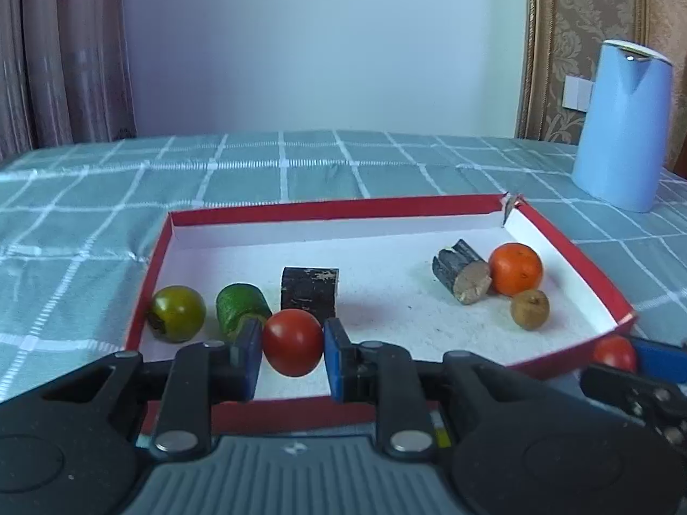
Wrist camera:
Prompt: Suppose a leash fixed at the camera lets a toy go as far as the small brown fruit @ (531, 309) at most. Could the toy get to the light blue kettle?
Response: no

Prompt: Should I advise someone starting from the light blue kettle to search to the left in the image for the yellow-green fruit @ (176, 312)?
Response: yes

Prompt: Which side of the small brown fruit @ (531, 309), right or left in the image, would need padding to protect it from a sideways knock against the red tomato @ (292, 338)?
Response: left

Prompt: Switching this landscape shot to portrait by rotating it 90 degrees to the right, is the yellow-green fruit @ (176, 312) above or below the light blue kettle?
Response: above

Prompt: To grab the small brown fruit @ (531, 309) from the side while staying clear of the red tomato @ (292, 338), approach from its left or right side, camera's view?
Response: right

